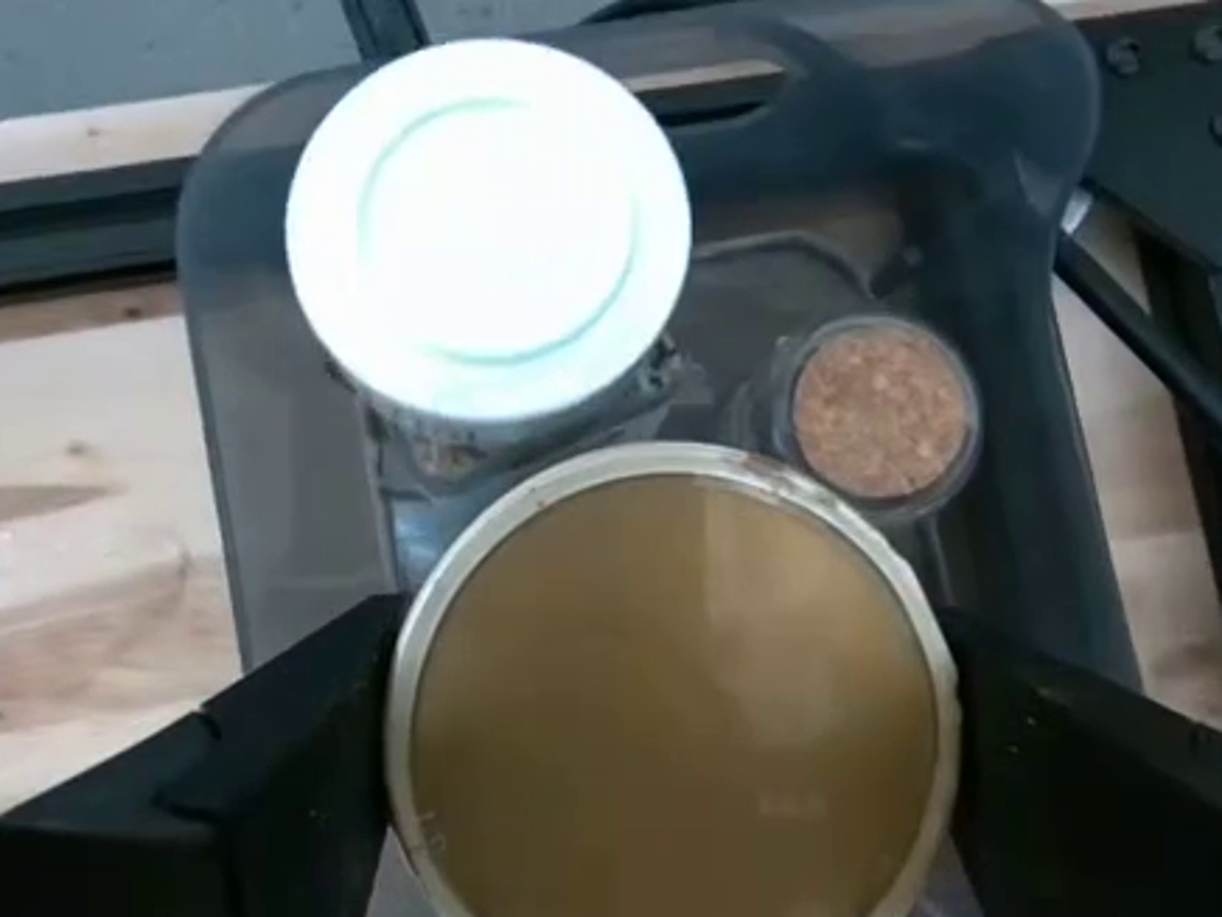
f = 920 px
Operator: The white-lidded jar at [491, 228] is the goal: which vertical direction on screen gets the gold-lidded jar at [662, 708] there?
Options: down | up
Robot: up
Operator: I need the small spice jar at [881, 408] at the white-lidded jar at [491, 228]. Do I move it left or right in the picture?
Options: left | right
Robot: left
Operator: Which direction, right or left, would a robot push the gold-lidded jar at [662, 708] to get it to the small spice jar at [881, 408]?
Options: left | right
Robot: right
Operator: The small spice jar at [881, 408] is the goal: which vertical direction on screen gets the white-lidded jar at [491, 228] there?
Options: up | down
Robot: down
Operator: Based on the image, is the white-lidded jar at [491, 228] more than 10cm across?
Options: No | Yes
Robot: No
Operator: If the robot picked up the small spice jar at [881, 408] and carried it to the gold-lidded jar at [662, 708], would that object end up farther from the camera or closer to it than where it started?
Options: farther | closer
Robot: closer
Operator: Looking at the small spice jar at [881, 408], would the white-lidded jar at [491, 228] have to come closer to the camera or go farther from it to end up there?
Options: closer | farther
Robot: farther
